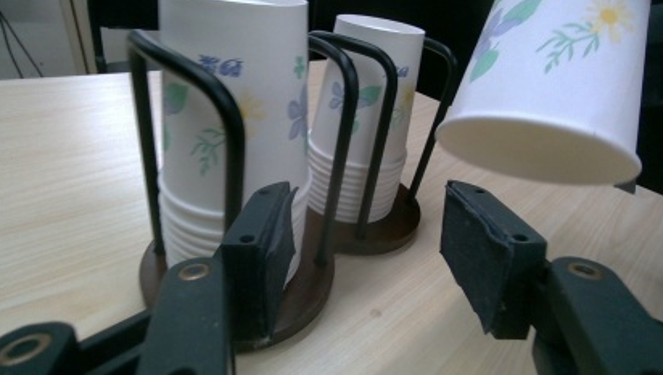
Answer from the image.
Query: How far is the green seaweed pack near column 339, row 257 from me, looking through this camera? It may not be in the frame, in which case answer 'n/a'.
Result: n/a
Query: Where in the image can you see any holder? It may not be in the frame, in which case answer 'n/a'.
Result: column 316, row 259
